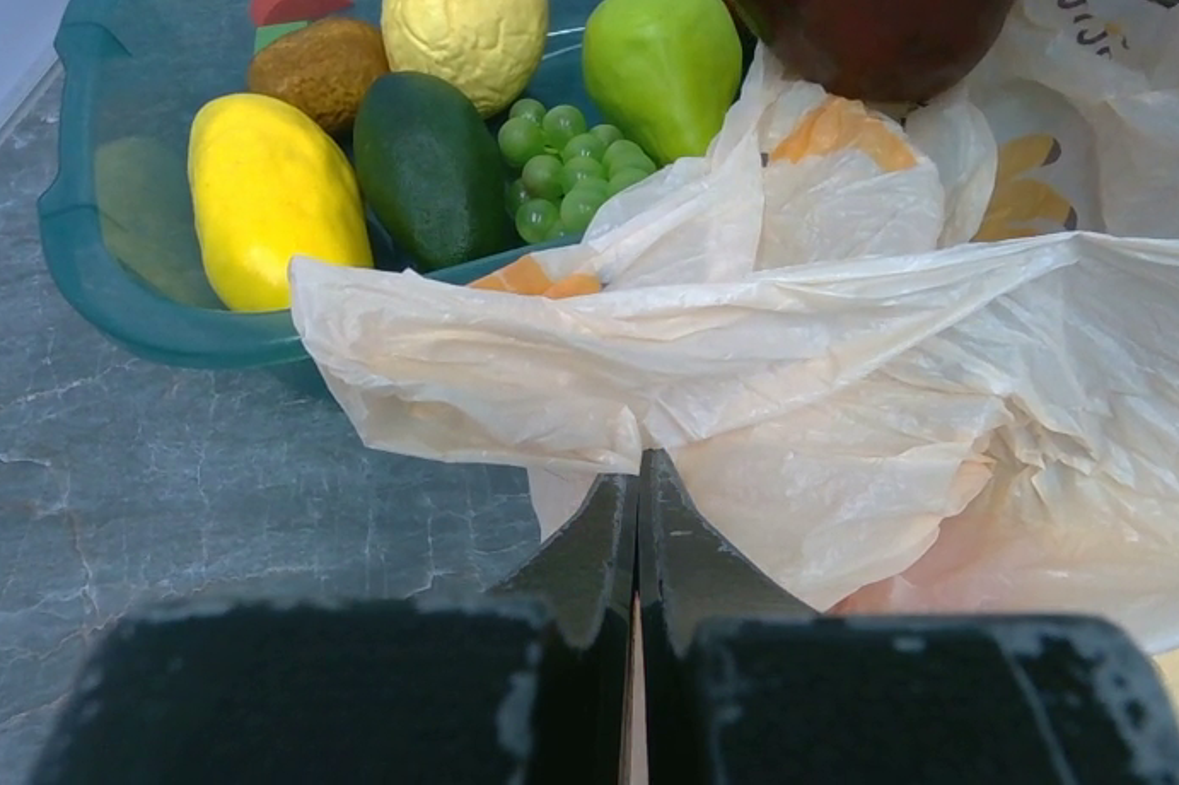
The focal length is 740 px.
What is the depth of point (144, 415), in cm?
28.1
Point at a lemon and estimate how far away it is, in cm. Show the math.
Location: (466, 12)
Edges: (384, 41), (545, 41)
Size in pixels = 545 - 384 = 161 px
Physical size ≈ 6.9 cm
Depth = focal length × physical size / size in pixels = 740 × 6.9 / 161 = 31.7 cm
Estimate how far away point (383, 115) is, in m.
0.286
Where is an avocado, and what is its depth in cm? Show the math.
Location: (425, 149)
Edges: (361, 185), (497, 149)
Size in pixels = √((497 - 361)² + (185 - 149)²) = 141 px
Physical size ≈ 5.5 cm
Depth = focal length × physical size / size in pixels = 740 × 5.5 / 141 = 28.9 cm
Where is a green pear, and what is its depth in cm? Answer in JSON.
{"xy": [662, 41], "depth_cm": 29.4}
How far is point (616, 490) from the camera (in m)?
0.120
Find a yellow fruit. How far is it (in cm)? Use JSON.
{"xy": [270, 171], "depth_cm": 26.9}
